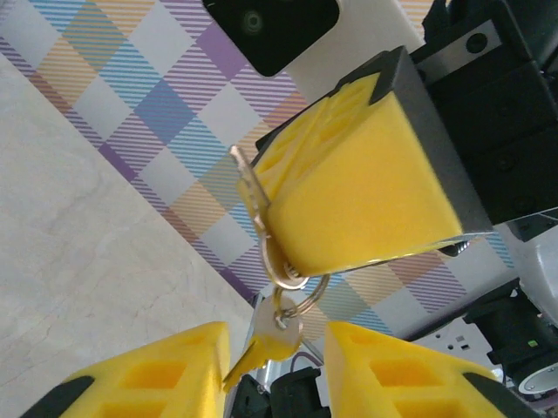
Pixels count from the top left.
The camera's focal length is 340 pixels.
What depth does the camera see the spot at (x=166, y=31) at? It's 0.593 metres away.
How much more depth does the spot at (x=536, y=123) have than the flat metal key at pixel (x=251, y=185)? by 0.034 metres
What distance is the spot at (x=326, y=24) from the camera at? The spot at (x=326, y=24) sits about 0.126 metres away.
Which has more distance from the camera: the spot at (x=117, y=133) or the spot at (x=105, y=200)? The spot at (x=117, y=133) is further away.
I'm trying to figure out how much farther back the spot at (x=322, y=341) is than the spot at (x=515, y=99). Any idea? Something like 0.670 metres.
